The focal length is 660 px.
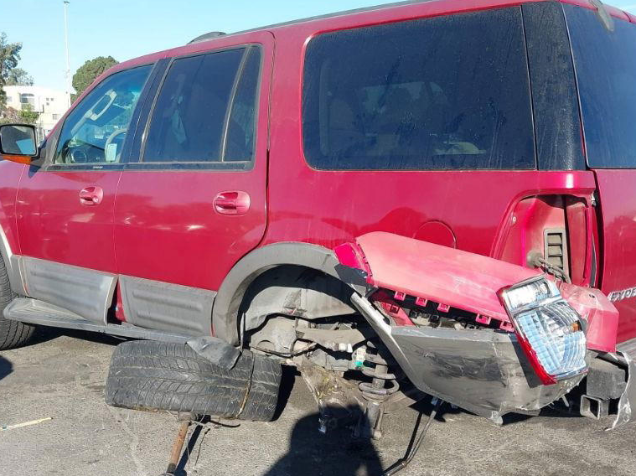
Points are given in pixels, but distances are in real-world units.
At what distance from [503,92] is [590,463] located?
2032 mm

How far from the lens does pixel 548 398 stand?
2.35 m

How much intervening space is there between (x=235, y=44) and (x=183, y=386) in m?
1.79

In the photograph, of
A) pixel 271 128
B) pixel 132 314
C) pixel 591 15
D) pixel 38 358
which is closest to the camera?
pixel 591 15

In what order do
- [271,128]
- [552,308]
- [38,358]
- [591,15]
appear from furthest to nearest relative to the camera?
1. [38,358]
2. [271,128]
3. [591,15]
4. [552,308]

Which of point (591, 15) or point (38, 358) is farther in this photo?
point (38, 358)

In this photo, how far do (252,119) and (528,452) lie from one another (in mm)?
2257

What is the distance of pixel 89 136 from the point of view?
4.32 m

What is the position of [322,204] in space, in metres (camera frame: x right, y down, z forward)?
(0.02, -0.15, 2.94)

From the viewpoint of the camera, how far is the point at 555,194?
7.88 feet

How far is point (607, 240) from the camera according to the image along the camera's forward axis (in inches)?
95.6

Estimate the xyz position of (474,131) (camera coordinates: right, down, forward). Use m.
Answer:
(0.61, -0.41, 2.56)

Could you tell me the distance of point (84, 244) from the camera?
13.3ft

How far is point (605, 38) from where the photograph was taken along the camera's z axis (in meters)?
2.71

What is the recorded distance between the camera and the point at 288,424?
381 cm

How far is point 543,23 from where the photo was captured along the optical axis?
249 cm

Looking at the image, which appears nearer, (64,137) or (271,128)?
(271,128)

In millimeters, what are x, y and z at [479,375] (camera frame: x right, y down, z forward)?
(586, 497, 2388)

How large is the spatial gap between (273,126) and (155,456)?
1.78 metres

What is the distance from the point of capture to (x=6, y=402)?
4106mm

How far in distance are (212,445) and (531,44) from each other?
8.27 ft

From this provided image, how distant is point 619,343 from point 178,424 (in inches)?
94.8

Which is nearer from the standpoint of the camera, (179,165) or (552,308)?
(552,308)
